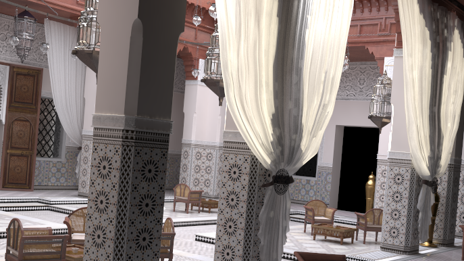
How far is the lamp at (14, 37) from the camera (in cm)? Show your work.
Edges: (17, 7), (9, 43)
Actual span ≈ 31.6 cm
Span in pixels = sqrt((17 - 9)^2 + (43 - 7)^2) = 37 px
Focal length ≈ 600 px
Distance = focal length * actual span / span in pixels = 600 * 31.6 / 37 = 512.4 cm
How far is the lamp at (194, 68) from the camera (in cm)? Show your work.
Edges: (198, 45), (194, 77)
Actual span ≈ 34.0 cm
Span in pixels = sqrt((198 - 194)^2 + (77 - 45)^2) = 32 px
Distance = focal length * actual span / span in pixels = 600 * 34.0 / 32 = 637.5 cm
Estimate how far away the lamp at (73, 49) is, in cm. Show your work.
Edges: (76, 27), (76, 59)
Actual span ≈ 30.7 cm
Span in pixels = 59 - 27 = 32 px
Distance = focal length * actual span / span in pixels = 600 * 30.7 / 32 = 575.6 cm
